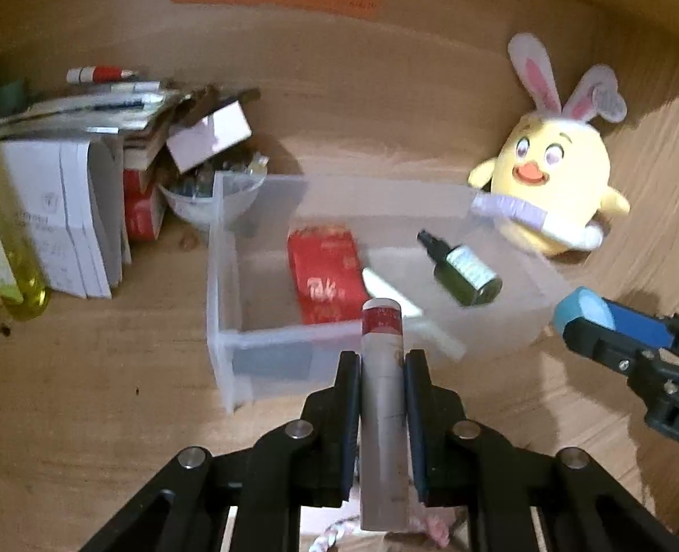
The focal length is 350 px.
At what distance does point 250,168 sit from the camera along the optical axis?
31.3 centimetres

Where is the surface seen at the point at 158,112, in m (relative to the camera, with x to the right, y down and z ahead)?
(-0.136, -0.117, 0.216)

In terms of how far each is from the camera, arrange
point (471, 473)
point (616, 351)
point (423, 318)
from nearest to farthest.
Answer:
point (471, 473) → point (616, 351) → point (423, 318)

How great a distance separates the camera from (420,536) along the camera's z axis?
0.485 ft

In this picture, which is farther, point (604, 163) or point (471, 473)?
point (604, 163)

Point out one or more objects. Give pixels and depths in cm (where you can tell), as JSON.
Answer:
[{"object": "dark green bottle", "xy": [462, 269], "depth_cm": 28.7}, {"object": "bowl", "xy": [201, 200], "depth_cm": 27.6}, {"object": "yellow bunny-eared plush", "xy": [551, 177], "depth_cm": 32.4}, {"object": "red box", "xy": [324, 275], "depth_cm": 28.0}, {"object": "clear plastic bin", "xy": [247, 356]}, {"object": "red cap", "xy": [382, 319], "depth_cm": 12.8}]

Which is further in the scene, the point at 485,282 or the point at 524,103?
the point at 524,103

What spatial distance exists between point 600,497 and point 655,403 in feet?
0.292

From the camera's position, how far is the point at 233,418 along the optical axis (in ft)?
0.665

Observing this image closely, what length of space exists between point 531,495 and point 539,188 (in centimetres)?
35.9

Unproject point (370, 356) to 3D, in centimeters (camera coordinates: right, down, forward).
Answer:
(1.0, 2.7, 11.5)

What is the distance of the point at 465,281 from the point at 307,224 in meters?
0.147

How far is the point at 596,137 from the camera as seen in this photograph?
30.6 centimetres

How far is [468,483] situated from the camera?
0.062 meters

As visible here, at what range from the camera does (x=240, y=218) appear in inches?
11.52

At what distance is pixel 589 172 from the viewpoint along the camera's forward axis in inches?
12.07

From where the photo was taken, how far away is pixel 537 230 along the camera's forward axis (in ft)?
1.079

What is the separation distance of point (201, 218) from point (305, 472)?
0.273 metres
